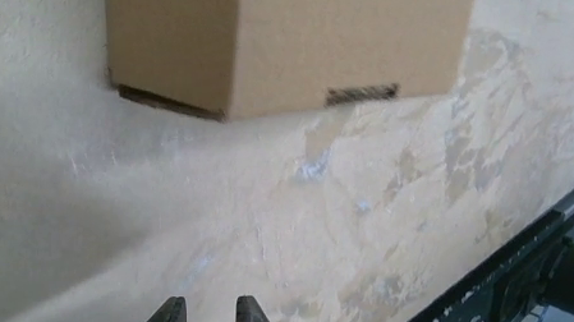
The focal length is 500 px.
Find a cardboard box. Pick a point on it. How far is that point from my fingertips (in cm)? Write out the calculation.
Where the fingertips would meet: at (211, 308), depth ≈ 14.8 cm
Cardboard box: at (246, 14), depth ≈ 9.6 cm
Ahead = object depth − fingertip depth = 9.6 − 14.8 = -5.2 cm
Right of the fingertips ≈ 1.0 cm
Down from the fingertips ≈ -6.6 cm
Total distance = √(ahead² + right² + down²) = √((-5.2)² + 1.0² + (-6.6)²) = 8.5 cm
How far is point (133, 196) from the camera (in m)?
0.16
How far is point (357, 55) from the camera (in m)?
0.12
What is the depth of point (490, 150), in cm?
31.9
